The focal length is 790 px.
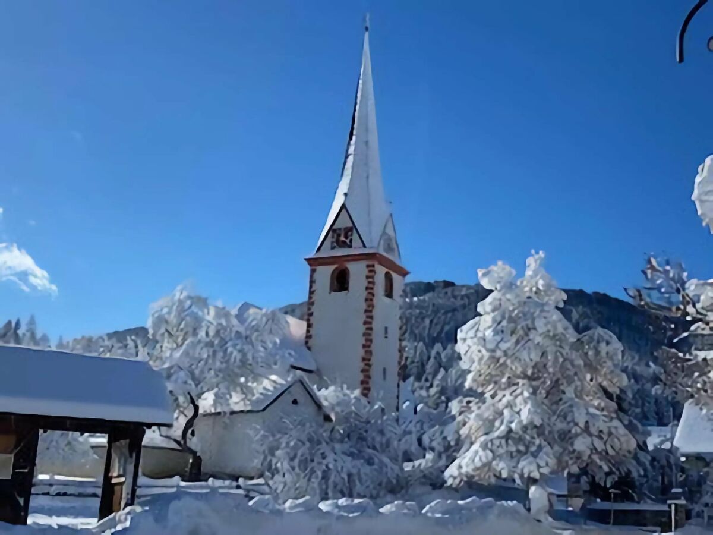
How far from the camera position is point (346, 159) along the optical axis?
37094mm

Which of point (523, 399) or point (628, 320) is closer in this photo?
point (523, 399)

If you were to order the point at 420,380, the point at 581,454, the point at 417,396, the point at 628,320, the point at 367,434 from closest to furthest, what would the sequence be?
the point at 581,454 < the point at 367,434 < the point at 417,396 < the point at 420,380 < the point at 628,320

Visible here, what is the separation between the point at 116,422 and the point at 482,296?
69.3 metres

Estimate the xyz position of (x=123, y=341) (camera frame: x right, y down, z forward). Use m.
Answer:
(-10.97, 3.48, 37.19)

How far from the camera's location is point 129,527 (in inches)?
388

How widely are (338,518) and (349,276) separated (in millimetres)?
22835

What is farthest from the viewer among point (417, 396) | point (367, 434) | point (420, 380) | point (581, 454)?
point (420, 380)

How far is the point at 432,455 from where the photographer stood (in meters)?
22.5

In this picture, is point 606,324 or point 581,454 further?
point 606,324

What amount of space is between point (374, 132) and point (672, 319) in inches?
953

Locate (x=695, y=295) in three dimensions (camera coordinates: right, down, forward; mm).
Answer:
(6873, 572, 16031)

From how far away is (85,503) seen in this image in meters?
19.1

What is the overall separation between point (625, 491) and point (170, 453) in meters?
15.1

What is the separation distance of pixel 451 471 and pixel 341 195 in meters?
18.2

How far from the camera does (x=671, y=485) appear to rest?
22562 millimetres

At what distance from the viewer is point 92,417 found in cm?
1220

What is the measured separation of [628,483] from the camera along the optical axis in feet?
70.6

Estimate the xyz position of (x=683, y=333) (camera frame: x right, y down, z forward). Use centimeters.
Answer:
(619, 124, 1496)

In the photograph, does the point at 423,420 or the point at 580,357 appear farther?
the point at 423,420

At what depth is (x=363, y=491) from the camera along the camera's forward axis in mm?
21641

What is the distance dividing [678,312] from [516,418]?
17.7 feet

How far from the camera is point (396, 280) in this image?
117 feet
